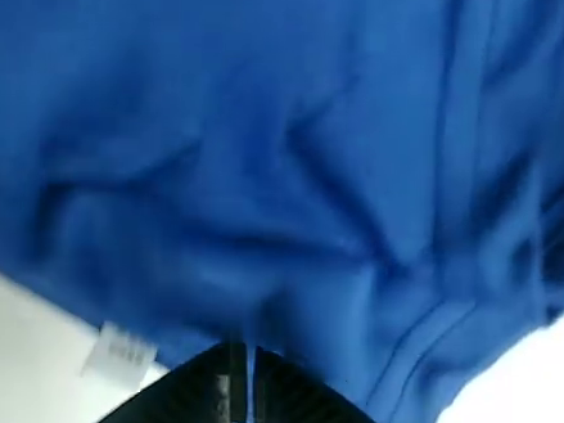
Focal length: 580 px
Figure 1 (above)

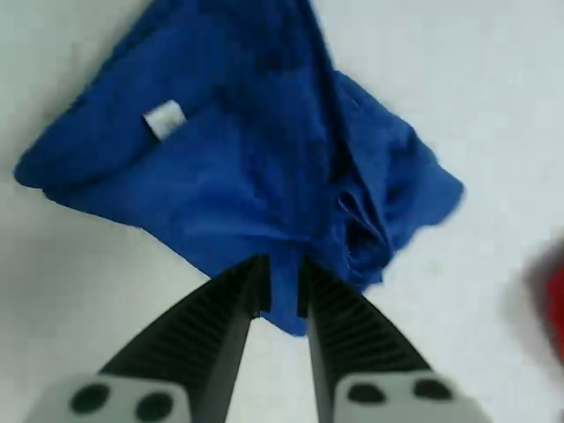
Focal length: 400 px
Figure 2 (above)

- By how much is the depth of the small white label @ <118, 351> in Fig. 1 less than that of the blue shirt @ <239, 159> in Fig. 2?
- 2 inches.
